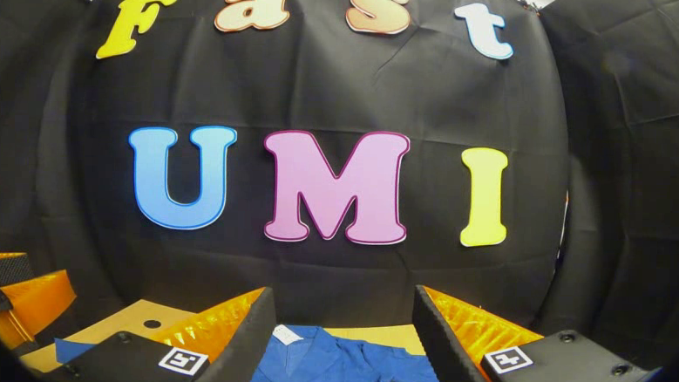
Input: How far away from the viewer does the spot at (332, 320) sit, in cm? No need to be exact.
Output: 74 centimeters, roughly.
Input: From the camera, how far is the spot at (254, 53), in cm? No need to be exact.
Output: About 70 centimeters from the camera.
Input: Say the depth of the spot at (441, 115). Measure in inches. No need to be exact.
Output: 30 inches from the camera.
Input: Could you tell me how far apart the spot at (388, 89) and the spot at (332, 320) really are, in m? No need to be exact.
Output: Roughly 0.78 meters in a straight line.
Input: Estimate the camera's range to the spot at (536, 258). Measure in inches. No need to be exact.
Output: 30 inches, roughly.
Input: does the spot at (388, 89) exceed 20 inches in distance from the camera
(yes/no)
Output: yes
